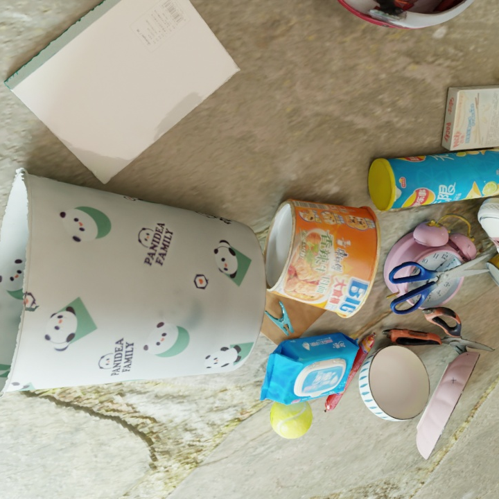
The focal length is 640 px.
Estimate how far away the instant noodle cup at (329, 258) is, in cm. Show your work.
Edges: (341, 205), (341, 317)
True size: about 14.5 cm
Size in the image = 317 - 205 = 112 px
Depth = focal length * true size / size in the image = 640 * 14.5 / 112 = 82.9 cm
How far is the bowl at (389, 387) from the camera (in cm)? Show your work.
Edges: (394, 344), (394, 421)
True size: about 12.1 cm
Size in the image = 421 - 344 = 77 px
Depth = focal length * true size / size in the image = 640 * 12.1 / 77 = 100.6 cm
